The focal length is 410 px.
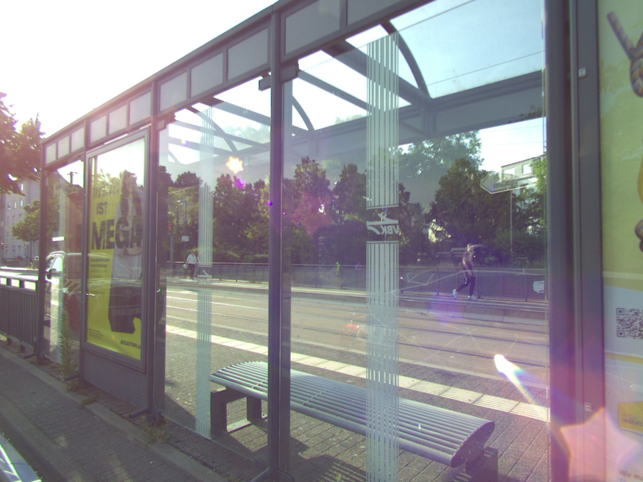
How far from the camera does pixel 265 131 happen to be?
211 centimetres

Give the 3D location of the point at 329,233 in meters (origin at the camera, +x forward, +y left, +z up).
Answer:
(2.00, -0.04, 0.03)

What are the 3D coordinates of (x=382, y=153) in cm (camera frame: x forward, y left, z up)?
(170, -25, 35)

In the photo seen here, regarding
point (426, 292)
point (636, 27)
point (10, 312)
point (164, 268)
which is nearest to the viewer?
point (636, 27)

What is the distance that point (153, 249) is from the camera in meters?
3.08

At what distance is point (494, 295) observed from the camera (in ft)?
42.2

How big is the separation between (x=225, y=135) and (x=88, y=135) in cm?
193

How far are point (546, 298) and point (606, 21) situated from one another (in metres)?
12.4

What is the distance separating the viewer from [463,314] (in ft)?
34.8

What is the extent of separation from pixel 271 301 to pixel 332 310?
3457 millimetres

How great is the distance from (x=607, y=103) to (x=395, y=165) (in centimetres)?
82

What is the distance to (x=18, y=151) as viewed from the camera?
1061 centimetres

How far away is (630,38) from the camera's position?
1.28 m

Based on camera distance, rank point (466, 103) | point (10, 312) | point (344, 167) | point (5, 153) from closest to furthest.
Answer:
point (466, 103)
point (344, 167)
point (10, 312)
point (5, 153)

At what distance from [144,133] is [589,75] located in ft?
9.64

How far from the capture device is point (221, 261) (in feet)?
9.04

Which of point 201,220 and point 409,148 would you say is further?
point 201,220

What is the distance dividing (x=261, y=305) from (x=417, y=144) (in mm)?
12194

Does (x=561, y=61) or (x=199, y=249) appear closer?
(x=561, y=61)

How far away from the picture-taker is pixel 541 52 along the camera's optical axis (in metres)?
1.26

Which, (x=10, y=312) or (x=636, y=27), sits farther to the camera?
(x=10, y=312)

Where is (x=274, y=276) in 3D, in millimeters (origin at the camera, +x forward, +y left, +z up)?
(19774, 2238, -1650)

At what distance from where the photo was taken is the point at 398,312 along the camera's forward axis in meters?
11.6
